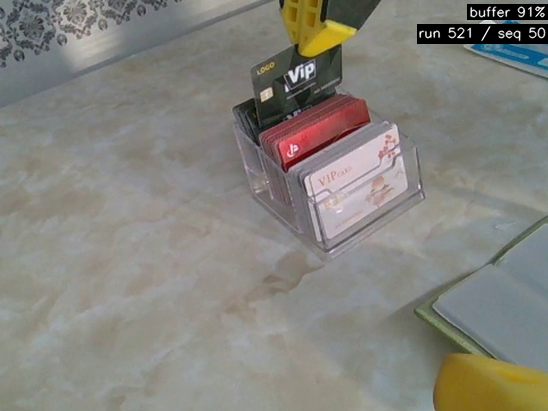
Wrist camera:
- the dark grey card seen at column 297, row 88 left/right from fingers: 67mm right
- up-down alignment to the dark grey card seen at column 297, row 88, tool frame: 5mm up
